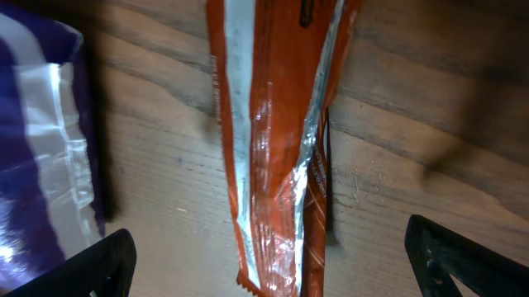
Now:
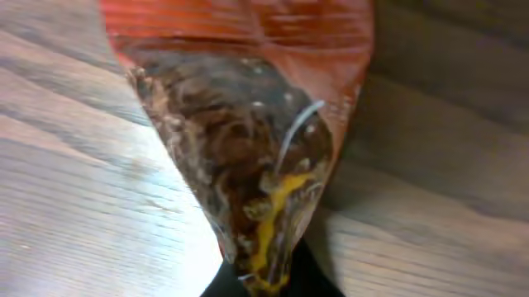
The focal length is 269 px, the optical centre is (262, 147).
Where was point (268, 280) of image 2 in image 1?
moved
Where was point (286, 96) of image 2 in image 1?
out of view
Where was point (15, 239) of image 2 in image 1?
[190, 227]
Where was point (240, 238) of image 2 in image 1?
moved
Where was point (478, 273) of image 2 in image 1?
out of view
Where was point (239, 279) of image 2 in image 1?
on the gripper
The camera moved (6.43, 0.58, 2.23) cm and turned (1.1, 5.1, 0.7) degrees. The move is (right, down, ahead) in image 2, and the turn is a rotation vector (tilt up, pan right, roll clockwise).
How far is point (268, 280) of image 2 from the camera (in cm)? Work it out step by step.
Same point in image 1: it moved, so can't triangulate
Depth ≈ 6.3 cm
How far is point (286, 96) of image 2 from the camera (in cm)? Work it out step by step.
Same point in image 1: out of view, so can't triangulate
Depth ≈ 5.3 cm
